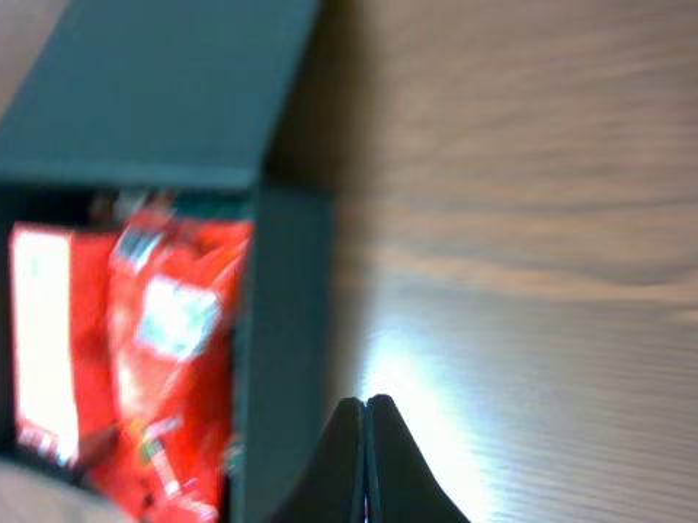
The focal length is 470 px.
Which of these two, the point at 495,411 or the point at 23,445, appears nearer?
the point at 495,411

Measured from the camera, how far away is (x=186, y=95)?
0.798 feet

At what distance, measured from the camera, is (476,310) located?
255mm

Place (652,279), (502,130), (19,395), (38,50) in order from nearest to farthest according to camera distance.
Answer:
1. (652,279)
2. (502,130)
3. (19,395)
4. (38,50)

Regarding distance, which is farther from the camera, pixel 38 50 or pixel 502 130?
pixel 38 50

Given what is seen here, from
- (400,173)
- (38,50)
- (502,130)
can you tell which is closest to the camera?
(502,130)

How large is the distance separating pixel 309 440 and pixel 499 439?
0.111 m

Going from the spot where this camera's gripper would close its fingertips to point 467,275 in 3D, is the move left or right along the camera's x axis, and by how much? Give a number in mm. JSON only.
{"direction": "right", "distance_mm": 63}

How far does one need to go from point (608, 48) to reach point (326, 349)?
0.724 feet

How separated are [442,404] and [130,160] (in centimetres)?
21.1

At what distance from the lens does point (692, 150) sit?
0.212 metres

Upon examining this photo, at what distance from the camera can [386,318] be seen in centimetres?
27.5

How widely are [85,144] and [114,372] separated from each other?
5.36 inches

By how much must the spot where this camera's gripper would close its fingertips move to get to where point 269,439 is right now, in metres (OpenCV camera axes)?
(-0.042, 0.057, 0.148)

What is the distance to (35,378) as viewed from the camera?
29.2 centimetres

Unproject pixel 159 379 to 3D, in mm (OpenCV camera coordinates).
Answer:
(-94, 59, 237)

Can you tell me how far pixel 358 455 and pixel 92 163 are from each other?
236 mm

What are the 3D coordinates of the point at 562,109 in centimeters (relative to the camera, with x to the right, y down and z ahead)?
(10.7, -7.6, 23.2)

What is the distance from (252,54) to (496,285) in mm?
174

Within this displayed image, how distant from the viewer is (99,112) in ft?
0.860

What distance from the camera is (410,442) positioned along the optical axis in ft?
0.237

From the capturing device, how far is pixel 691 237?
0.214m

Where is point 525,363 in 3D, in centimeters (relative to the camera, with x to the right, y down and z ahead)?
(9.3, 5.4, 24.6)

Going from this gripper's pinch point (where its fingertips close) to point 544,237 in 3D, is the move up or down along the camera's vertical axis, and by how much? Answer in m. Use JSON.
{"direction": "up", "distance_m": 0.047}

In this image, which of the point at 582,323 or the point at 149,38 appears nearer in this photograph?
the point at 582,323

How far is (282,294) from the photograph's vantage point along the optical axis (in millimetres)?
241

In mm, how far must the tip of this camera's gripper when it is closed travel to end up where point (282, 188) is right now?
157
